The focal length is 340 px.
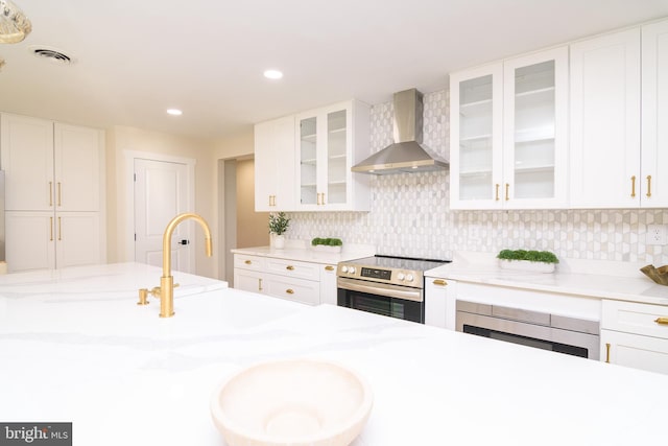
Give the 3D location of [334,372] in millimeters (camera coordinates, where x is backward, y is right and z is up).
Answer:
(-672, 1, -291)

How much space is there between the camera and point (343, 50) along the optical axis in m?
2.22

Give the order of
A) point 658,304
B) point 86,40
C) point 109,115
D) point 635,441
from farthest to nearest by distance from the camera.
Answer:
point 109,115
point 86,40
point 658,304
point 635,441

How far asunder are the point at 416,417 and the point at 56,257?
4599 millimetres

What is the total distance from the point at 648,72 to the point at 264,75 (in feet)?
7.78

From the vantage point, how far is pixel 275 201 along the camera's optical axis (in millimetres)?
3760

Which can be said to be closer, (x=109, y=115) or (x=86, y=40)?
(x=86, y=40)

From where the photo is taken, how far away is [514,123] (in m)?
2.28

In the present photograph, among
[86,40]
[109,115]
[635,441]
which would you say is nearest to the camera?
[635,441]

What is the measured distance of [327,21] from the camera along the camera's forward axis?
189cm

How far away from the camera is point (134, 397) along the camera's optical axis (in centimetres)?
72

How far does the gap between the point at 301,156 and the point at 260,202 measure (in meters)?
0.78

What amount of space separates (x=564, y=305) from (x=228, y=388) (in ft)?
6.40

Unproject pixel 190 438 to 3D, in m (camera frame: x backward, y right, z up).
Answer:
(-0.59, -0.24, -0.37)

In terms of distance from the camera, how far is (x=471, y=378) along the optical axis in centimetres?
79

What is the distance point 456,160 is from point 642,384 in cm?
197

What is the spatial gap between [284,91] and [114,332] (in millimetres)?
2352

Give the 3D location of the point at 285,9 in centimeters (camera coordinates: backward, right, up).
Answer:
(-178, -25, 110)

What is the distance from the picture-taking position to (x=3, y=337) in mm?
1069

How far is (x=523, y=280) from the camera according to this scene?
2055 mm

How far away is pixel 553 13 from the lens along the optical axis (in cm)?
179

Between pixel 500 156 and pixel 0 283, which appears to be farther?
pixel 500 156
